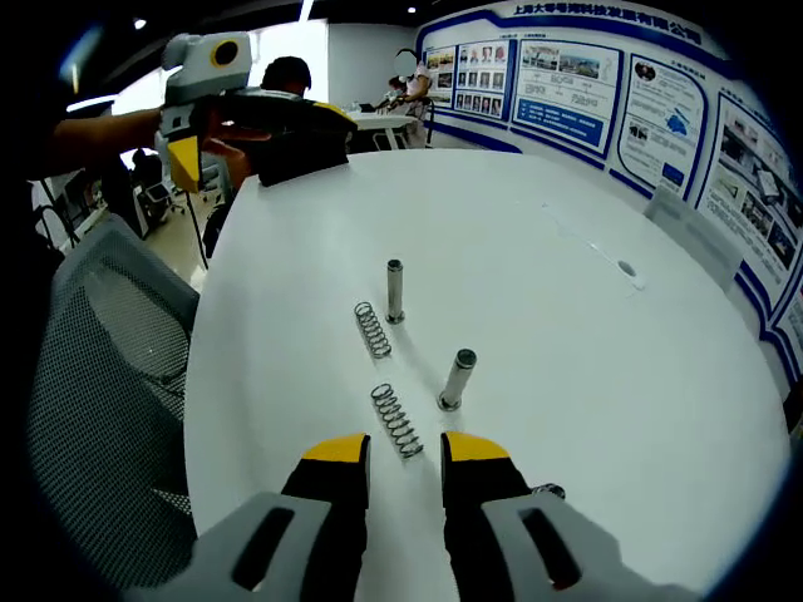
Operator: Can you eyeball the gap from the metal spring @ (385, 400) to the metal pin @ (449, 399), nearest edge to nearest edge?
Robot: 0.025m
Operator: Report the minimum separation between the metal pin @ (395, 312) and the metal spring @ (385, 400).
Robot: 0.061m
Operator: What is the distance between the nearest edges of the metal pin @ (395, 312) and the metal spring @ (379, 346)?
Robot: 0.009m
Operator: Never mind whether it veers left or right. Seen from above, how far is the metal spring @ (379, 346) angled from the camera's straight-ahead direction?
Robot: 26 degrees
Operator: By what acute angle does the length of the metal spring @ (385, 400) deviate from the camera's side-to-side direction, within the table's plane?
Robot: 64 degrees
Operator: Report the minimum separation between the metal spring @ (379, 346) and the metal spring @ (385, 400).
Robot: 0.024m
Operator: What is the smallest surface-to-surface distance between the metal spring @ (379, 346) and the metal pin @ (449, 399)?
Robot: 0.052m
